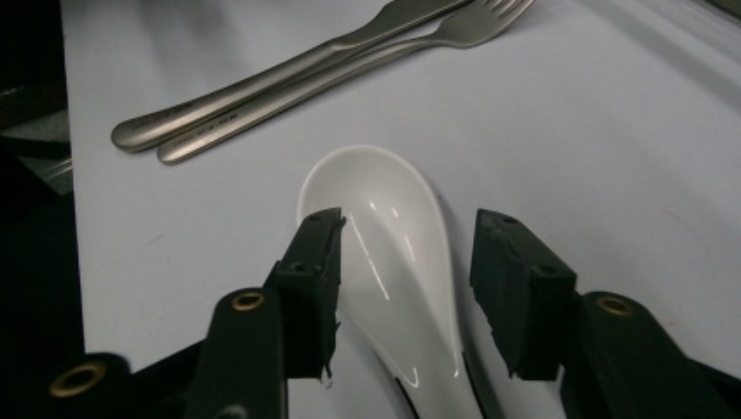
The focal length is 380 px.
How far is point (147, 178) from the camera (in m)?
0.160
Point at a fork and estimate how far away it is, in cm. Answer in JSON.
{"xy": [484, 18], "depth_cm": 16.5}
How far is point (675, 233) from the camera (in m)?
0.112
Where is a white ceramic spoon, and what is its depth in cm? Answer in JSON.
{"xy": [397, 299], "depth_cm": 11.8}
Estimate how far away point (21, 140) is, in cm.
104.2
